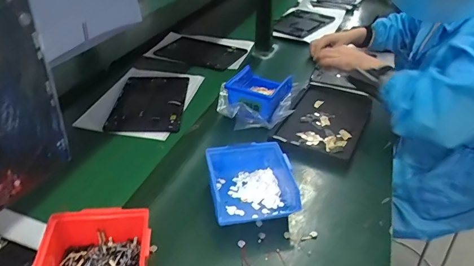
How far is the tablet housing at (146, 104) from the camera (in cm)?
82.2
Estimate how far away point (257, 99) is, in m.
0.75
